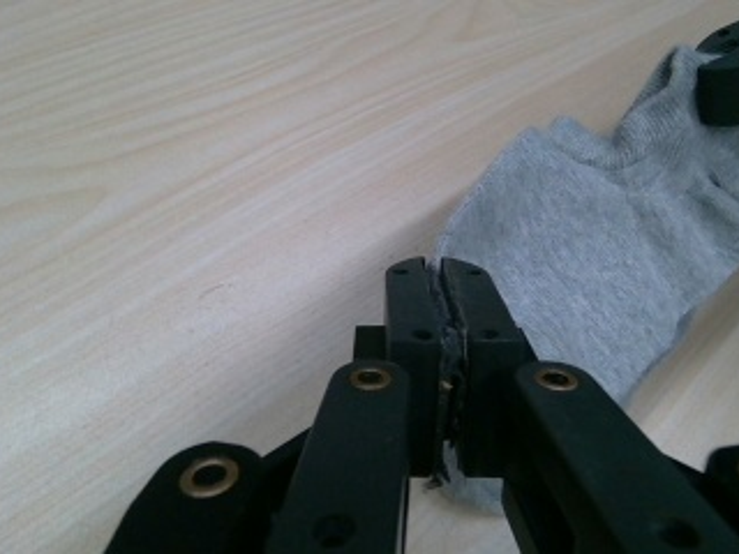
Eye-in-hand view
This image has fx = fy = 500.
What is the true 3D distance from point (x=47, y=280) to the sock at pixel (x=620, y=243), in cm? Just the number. 18.8
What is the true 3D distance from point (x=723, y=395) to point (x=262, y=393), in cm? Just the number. 17.1
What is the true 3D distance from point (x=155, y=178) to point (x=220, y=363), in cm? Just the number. 8.2
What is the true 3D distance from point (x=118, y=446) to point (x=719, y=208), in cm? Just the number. 20.6
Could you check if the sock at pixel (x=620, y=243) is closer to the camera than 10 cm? no
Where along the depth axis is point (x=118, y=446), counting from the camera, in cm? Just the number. 14.6
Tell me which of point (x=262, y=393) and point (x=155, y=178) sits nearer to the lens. point (x=262, y=393)
